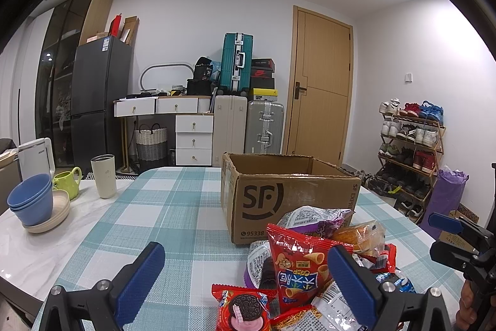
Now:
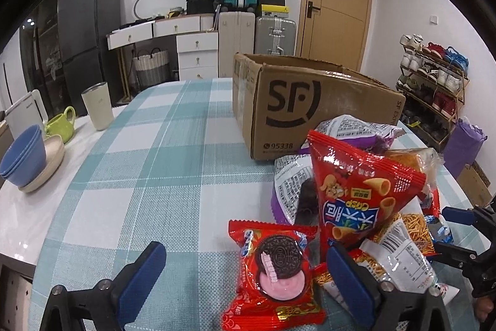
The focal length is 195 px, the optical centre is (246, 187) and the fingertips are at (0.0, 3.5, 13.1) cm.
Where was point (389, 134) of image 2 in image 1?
[338, 217]
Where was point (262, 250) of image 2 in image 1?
[233, 303]
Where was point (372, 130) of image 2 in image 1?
[322, 216]
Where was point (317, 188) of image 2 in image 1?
[273, 263]
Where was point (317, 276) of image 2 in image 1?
[276, 324]
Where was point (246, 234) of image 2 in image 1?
[223, 293]
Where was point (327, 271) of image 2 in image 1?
[283, 320]
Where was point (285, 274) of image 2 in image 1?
[249, 318]
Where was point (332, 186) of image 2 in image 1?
[282, 261]
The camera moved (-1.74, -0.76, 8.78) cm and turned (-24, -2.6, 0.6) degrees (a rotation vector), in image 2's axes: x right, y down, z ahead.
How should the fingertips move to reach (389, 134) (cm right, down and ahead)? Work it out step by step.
Match in image 1: (338, 217)
Lens distortion: too large to triangulate
Depth by eye ≈ 19.2 cm
Right of the camera ≈ 18.2 cm
Down from the camera ≈ -6.7 cm
Offset = (right, down, depth) - fingertips = (18.2, -6.7, 19.2) - (0.0, 3.5, 13.1) = (18.2, -10.2, 6.1) cm
Between the fingers? no
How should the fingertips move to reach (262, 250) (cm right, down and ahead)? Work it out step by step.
Match in image 1: (233, 303)
Lens distortion: too large to triangulate
Depth by eye ≈ 15.2 cm
Right of the camera ≈ 1.3 cm
Down from the camera ≈ 5.1 cm
Offset = (right, down, depth) - fingertips = (1.3, 5.1, 15.2) - (0.0, 3.5, 13.1) = (1.3, 1.6, 2.1) cm
Between the fingers? no
